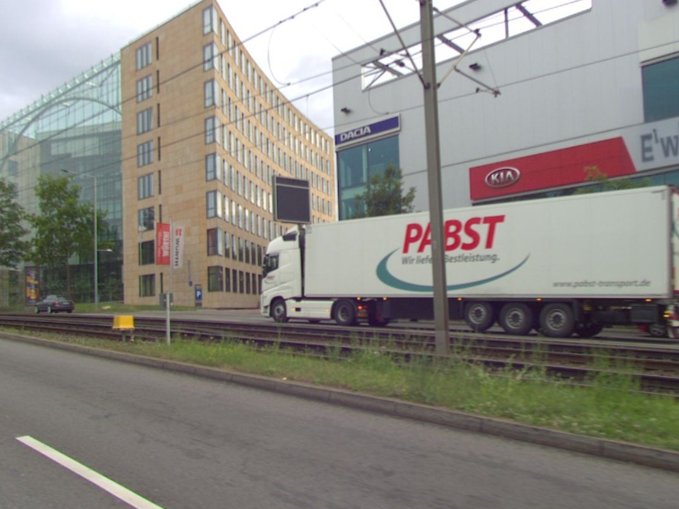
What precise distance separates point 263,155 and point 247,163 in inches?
291

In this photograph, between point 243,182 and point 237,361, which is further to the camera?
point 243,182

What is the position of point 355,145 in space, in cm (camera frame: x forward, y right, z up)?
(4722, 117, 793)

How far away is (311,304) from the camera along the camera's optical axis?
24971 millimetres

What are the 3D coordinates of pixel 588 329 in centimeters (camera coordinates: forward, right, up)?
(1763, 694, -206)

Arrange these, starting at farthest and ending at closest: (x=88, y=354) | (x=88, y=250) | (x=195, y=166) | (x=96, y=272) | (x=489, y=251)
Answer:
(x=195, y=166) → (x=88, y=250) → (x=96, y=272) → (x=489, y=251) → (x=88, y=354)

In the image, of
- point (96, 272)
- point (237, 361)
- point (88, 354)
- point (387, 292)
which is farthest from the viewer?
point (96, 272)

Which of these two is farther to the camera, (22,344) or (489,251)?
(489,251)

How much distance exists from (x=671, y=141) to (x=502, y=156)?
949 centimetres

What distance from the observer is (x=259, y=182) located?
247ft

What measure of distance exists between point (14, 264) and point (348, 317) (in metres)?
54.3

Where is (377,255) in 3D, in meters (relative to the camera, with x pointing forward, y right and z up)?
(22.82, 1.35, -0.05)

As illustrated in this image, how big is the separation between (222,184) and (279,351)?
164 ft

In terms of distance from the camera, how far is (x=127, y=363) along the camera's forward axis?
10.8 m

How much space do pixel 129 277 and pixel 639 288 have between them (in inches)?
2341

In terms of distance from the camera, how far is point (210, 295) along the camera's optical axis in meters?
57.6

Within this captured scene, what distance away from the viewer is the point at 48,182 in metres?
53.8

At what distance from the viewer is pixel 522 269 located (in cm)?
1903

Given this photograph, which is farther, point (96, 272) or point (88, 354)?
point (96, 272)

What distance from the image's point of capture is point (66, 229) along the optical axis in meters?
56.9

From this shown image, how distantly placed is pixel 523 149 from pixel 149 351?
31.1 metres

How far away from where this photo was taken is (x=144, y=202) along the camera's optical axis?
65.9 m

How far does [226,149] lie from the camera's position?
2458 inches
